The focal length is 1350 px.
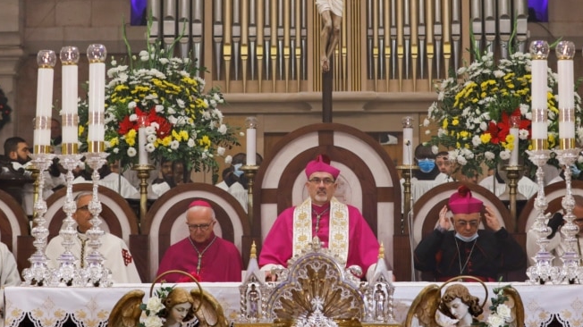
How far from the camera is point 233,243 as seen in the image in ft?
31.8

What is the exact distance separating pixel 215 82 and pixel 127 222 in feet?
19.3

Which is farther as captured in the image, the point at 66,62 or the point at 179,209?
the point at 179,209

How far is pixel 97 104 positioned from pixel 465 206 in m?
2.61

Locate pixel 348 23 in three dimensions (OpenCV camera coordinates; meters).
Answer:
(0.66, -1.62, 15.65)

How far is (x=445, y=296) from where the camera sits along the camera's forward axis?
6.92 m

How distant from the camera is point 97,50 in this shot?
783cm

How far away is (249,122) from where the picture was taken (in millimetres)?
9912

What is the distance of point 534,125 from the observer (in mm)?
7687

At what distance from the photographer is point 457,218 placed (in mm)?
8929

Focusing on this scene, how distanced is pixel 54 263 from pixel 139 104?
1.97 metres

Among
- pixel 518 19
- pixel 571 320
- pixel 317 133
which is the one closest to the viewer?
pixel 571 320

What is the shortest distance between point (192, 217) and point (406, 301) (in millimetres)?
2214

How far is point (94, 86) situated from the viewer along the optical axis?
772 cm

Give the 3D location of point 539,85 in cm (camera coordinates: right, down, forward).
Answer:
(143, -45, 776)

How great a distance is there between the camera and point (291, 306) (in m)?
7.03

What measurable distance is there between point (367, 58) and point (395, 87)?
0.47 m

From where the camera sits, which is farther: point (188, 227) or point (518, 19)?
point (518, 19)

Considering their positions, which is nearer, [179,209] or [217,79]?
[179,209]

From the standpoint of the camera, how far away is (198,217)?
9057mm

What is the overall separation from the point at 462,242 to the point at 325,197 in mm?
1139

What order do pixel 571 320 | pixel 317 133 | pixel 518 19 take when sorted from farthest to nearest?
pixel 518 19, pixel 317 133, pixel 571 320

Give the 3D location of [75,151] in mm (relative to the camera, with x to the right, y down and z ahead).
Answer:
(-1208, -68, 7596)
